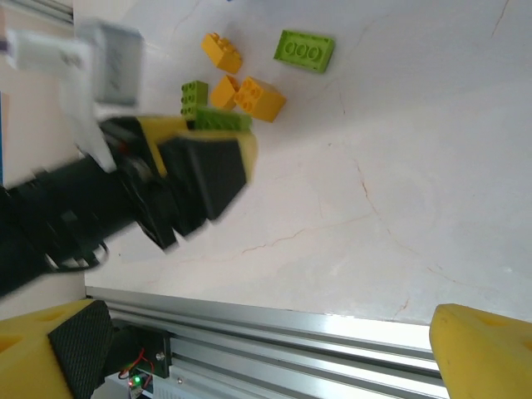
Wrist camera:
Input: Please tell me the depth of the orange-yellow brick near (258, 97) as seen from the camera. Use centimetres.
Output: Close to 33.3 centimetres.
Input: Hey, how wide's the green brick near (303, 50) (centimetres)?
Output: Looks like 3.2 centimetres.
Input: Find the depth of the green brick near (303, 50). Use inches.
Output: About 13.0 inches.
